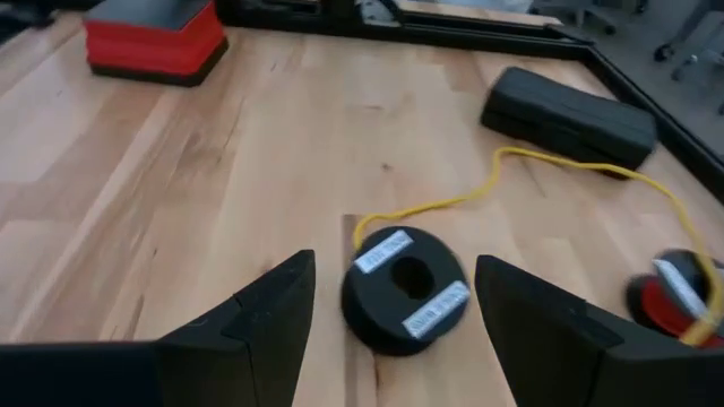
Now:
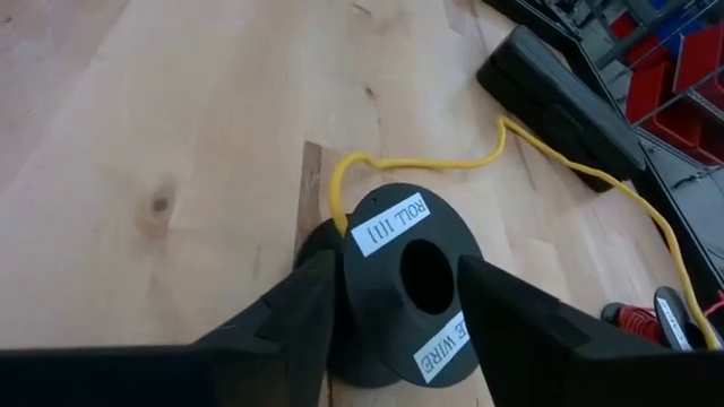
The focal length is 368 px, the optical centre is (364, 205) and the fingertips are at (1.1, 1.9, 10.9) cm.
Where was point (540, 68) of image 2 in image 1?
[523, 99]
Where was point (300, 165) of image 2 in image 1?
[340, 232]
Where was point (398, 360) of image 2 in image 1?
[390, 327]
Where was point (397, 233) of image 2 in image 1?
[387, 256]
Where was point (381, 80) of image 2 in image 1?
[395, 155]
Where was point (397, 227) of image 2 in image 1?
[387, 253]
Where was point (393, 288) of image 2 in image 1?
[386, 288]
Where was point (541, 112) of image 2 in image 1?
[538, 132]
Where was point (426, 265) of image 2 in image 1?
[416, 272]
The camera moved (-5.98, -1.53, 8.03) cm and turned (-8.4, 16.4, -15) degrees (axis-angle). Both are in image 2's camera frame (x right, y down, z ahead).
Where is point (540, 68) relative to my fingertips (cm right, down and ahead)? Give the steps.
In image 1: (523, 99)
Lens distortion: small
With the camera's turn undone = (523, 99) rotated by (8.4, -16.4, 15) degrees = (441, 81)
Disparity in x = 441 − 540 = -99 px
Pixels from centre = 441 − 364 = 77 px
Depth = (focal length × move right − pixels from centre × move ahead) ÷ disparity = (368 × (-5.98) − 77 × 8.03) ÷ (-99) = (-2200.64 − 618.31) ÷ (-99) = -2818.95 ÷ (-99) = 28.5 cm
Right of the camera = (x − centre x) × depth ÷ focal length = (540 − 364) × 28.5 ÷ 368 = 13.6 cm
Down from the camera = (y − centre y) × depth ÷ focal length = (68 − 205) × 28.5 ÷ 368 = -10.6 cm
From the fingertips = (right, down, depth) − fingertips = (13.6, -10.6, 28.5) − (1.1, 1.9, 10.9) = (12.5, -12.5, 17.6) cm
Would closing now pinch that exact spot? no
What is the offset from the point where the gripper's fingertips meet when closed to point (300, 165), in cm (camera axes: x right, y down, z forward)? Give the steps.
In image 1: (340, 232)
Lens distortion: small
With the camera's turn undone = (340, 232) rotated by (8.4, -16.4, 15) degrees = (231, 156)
Disparity in x = 231 − 300 = -69 px
Pixels from centre = 231 − 364 = -133 px
Depth = (focal length × move right − pixels from centre × move ahead) ÷ disparity = (368 × (-5.98) − (-133) × 8.03) ÷ (-69) = (-2200.64 − (-1067.99)) ÷ (-69) = -1132.65 ÷ (-69) = 16.4 cm
Right of the camera = (x − centre x) × depth ÷ focal length = (300 − 364) × 16.4 ÷ 368 = -2.9 cm
Down from the camera = (y − centre y) × depth ÷ focal length = (165 − 205) × 16.4 ÷ 368 = -1.8 cm
From the fingertips = (right, down, depth) − fingertips = (-2.9, -1.8, 16.4) − (1.1, 1.9, 10.9) = (-4.0, -3.7, 5.5) cm
Would closing now pinch that exact spot? no
